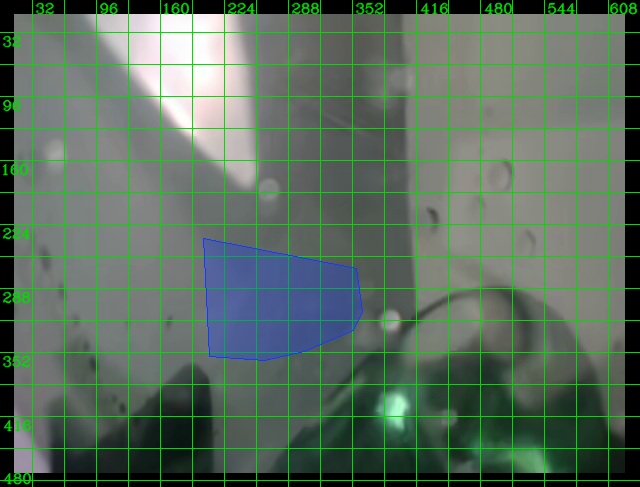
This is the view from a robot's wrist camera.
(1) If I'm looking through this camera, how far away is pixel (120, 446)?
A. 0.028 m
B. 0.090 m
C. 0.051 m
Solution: B
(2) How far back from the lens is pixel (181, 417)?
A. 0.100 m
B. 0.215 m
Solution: A
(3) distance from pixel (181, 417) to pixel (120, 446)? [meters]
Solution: 0.012 m
